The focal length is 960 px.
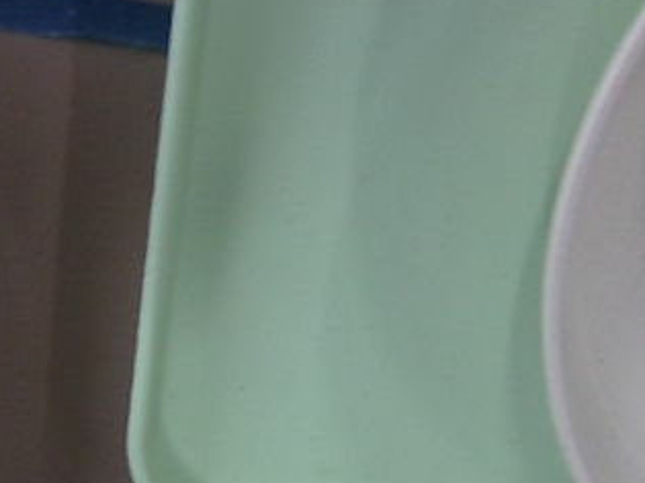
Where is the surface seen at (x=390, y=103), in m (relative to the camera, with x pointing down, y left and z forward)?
(-0.028, -0.014, 0.202)

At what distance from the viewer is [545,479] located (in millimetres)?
236

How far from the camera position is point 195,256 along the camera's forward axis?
0.199 m

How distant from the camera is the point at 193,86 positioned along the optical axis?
0.608 feet

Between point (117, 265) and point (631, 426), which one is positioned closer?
point (117, 265)

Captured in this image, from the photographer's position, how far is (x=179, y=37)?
0.583 ft

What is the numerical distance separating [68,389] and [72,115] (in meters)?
0.059

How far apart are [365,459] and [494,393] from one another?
0.034m

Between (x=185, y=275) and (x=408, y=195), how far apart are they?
5.1 cm

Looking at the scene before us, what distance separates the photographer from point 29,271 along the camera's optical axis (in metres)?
0.197

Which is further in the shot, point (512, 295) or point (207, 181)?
point (512, 295)

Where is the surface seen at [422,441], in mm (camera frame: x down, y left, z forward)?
(47, -24, 226)

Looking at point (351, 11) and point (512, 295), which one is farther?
point (512, 295)

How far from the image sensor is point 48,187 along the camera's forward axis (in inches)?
7.60

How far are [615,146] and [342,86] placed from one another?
57 mm

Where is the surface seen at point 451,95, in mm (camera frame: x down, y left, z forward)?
(-30, -27, 204)

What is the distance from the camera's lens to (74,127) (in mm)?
191

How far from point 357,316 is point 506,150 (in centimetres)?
4.8

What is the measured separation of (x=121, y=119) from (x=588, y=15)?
0.323 ft

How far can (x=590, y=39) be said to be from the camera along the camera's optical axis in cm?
20.7

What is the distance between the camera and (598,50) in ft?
0.681
